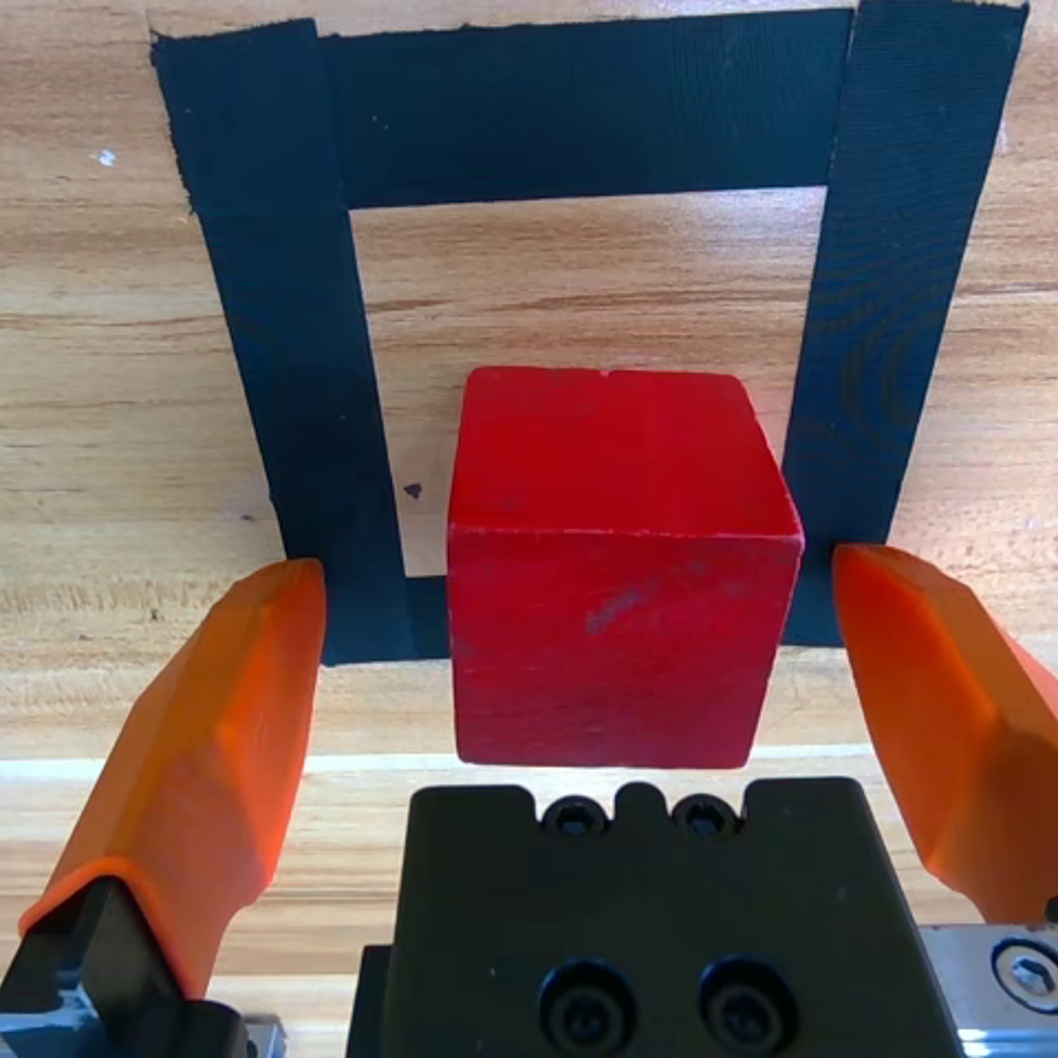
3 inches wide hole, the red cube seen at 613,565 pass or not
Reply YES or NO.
YES
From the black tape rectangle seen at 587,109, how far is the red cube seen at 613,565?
about 2.2 inches
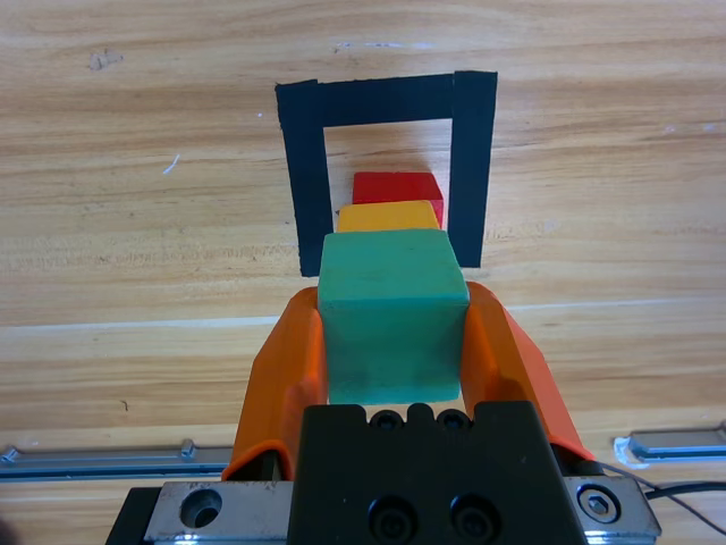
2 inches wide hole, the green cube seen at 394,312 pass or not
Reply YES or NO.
YES
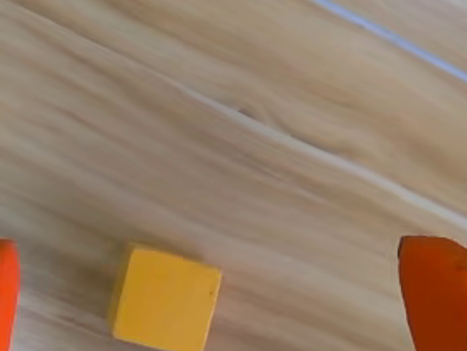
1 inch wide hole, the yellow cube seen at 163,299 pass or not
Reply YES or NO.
NO
